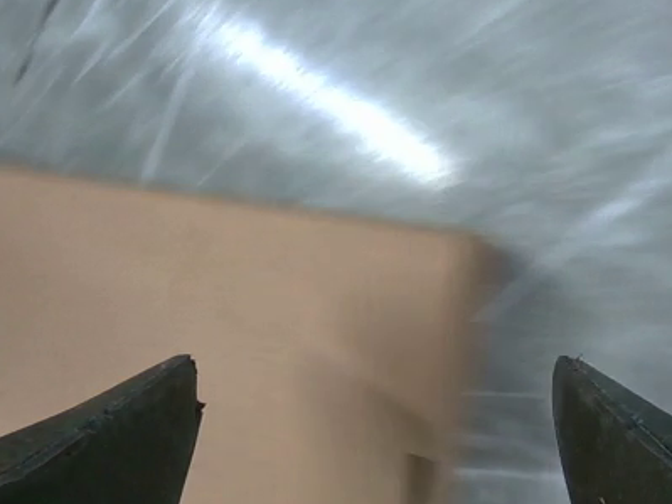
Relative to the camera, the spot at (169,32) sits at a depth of eleven inches.
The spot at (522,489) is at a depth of nine inches.
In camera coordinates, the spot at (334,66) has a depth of ten inches.
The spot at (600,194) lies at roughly nine inches from the camera.
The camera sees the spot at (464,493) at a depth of nine inches.
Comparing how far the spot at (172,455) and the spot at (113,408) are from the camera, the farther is the spot at (172,455).
